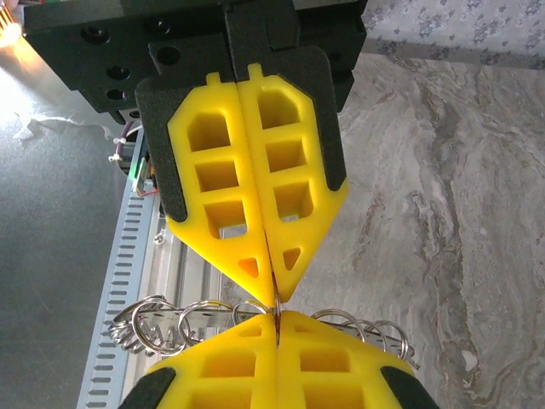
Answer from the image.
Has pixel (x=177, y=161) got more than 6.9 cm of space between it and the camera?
Yes
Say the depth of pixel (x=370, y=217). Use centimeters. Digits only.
45.4
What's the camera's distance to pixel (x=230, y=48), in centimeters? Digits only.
8.9
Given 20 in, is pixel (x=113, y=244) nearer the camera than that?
Yes
